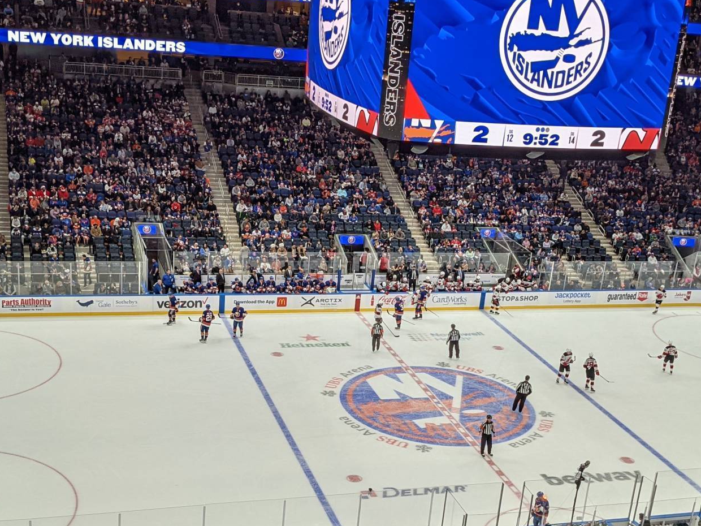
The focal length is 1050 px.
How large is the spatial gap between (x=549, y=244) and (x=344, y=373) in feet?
50.1

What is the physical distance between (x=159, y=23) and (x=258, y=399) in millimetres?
22916

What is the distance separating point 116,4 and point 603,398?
2779 cm

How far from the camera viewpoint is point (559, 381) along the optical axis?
104 ft

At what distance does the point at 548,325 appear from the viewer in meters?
37.6

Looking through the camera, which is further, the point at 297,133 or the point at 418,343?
the point at 297,133

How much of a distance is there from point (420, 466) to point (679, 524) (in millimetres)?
6167

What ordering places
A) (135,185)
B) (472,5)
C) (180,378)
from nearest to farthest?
(472,5)
(180,378)
(135,185)

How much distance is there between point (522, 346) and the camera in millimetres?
35013

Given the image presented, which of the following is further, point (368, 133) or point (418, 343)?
point (418, 343)

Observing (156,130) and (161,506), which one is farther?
(156,130)

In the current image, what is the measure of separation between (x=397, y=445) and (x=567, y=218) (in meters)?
21.8

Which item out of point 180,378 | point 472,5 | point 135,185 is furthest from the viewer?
point 135,185

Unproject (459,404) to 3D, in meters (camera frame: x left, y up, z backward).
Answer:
(-3.06, -3.98, -29.35)

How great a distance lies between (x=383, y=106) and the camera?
71.2ft

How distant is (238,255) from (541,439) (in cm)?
1498

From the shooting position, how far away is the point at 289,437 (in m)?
26.2

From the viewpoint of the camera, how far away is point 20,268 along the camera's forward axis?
34.0 metres

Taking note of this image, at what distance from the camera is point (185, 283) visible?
1454 inches

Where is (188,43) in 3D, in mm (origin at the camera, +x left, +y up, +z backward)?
(6769, 9132, -45248)

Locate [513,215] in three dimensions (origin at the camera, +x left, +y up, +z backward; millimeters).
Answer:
(-6891, 1969, -44551)

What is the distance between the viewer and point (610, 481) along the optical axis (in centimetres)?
2491

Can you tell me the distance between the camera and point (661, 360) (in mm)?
34374
